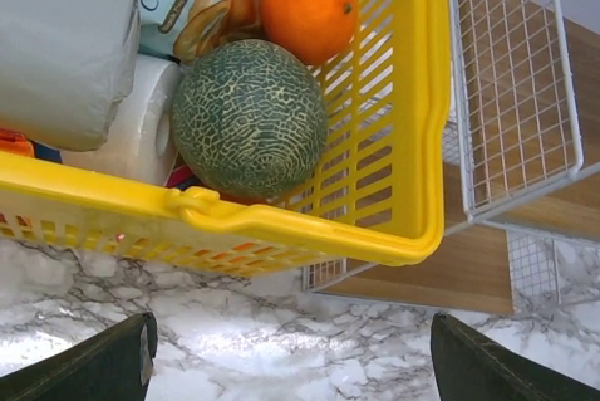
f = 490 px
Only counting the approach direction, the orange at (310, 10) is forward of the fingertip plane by 29.4 cm.
